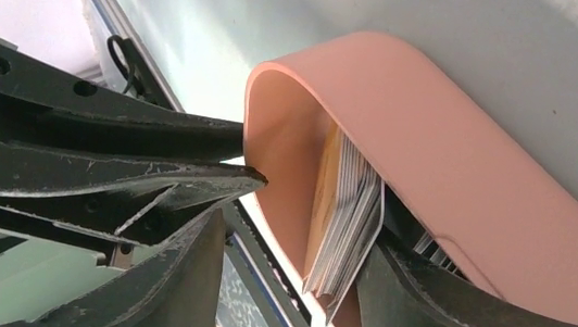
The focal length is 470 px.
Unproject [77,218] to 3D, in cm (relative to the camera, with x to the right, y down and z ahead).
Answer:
(-9.1, 2.4, 20.2)

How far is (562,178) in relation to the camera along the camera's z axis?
12.0cm

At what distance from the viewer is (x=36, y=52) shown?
712mm

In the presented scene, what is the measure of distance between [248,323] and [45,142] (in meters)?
0.43

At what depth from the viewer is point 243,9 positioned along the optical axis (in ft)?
0.79

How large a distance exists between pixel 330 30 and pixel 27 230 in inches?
6.05

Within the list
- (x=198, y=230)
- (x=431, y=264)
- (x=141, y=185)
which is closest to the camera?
(x=431, y=264)

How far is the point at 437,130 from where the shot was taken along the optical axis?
0.12 m

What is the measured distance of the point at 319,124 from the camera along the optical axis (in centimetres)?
18.6

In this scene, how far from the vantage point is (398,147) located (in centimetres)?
11.6

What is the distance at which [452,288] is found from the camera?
84 millimetres

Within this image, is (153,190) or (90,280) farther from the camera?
(90,280)

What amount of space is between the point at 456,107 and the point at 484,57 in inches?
0.60

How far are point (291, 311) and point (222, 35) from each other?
23.4 centimetres

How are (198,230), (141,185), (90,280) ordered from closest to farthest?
(198,230) → (141,185) → (90,280)

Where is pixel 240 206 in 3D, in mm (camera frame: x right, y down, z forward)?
(-42, 38, 413)

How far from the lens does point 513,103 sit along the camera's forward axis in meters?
0.12

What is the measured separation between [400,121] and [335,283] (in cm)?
6.0

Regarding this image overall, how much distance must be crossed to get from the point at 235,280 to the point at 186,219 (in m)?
0.33

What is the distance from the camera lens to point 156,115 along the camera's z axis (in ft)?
0.64

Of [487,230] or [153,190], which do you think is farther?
[153,190]

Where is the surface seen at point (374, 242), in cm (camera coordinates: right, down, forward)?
(2.1, 1.9, 11.5)

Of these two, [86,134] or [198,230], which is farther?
[86,134]
